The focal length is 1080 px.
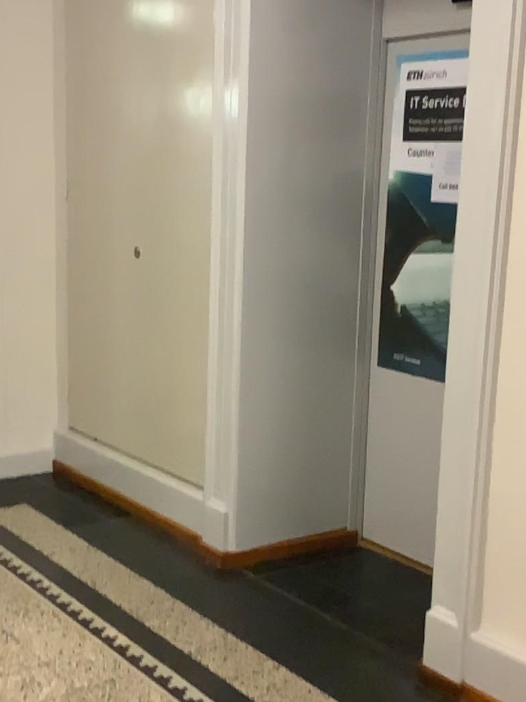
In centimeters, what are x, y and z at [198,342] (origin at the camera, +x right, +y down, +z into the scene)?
(-25, -3, 409)

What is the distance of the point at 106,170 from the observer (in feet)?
15.3

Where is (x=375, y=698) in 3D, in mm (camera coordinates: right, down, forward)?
(321, 991, 3104)

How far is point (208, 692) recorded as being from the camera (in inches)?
122

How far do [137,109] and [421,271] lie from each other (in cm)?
135

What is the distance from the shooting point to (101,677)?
3.15 metres

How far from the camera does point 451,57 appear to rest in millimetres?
3842

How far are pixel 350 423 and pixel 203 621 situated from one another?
1172 millimetres

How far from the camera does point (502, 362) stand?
2976 millimetres

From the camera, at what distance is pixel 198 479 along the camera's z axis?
4167 millimetres

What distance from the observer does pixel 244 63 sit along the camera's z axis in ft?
12.4

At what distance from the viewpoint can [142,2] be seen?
4287 millimetres

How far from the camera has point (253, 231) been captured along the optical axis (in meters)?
3.87

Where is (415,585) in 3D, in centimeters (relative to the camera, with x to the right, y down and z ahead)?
(55, 85, 393)
